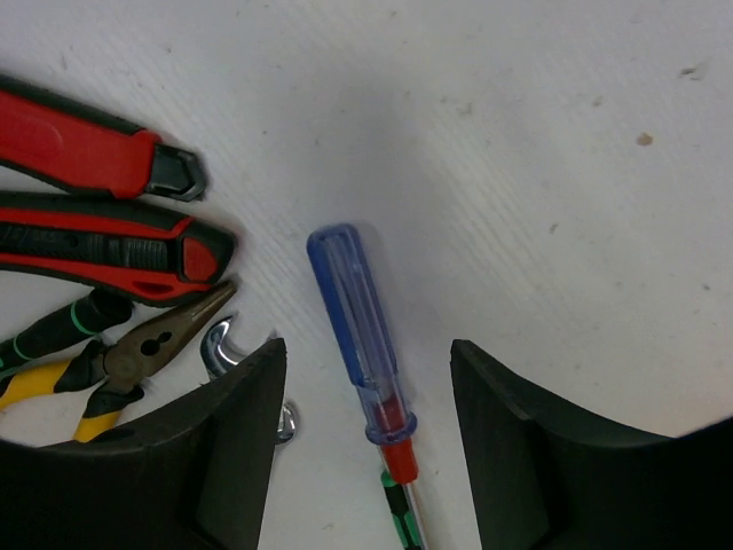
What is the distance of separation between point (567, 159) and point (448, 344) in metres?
0.090

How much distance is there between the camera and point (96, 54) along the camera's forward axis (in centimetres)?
16.4

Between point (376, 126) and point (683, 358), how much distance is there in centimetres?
17.0

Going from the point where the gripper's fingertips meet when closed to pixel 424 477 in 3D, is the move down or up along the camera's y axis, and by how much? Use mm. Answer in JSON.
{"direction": "down", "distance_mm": 75}

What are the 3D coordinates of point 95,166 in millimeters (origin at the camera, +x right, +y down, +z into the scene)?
(-101, -41, 163)

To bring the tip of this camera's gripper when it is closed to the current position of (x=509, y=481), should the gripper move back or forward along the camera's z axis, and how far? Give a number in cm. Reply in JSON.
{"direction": "back", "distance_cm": 6.3}

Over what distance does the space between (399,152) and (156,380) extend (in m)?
0.150

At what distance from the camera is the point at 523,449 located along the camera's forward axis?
77 mm

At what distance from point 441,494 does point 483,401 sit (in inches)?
5.79

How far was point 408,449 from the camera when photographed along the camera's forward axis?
0.665 ft

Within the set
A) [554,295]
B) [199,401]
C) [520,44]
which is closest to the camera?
[199,401]

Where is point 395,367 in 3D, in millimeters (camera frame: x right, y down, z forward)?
(10, 39, 197)

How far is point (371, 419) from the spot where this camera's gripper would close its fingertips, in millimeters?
63

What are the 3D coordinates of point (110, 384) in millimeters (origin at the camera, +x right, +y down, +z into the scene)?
(-115, 47, 197)

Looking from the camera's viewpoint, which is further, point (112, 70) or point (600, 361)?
point (600, 361)

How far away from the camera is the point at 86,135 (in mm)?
159

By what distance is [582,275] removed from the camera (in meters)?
0.189

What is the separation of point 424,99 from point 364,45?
0.029 meters

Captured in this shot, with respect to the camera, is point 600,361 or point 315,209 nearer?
point 315,209

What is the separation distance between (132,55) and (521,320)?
0.609ft

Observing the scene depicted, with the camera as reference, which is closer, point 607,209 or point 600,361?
point 607,209

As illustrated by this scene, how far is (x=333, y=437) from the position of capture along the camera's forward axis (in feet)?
0.706

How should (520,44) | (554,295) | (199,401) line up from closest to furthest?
(199,401), (520,44), (554,295)

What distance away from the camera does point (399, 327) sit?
197mm

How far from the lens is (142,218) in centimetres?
16.9

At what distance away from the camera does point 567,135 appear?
171 millimetres

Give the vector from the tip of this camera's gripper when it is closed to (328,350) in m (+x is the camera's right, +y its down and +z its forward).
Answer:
(-0.018, 0.009, 0.052)
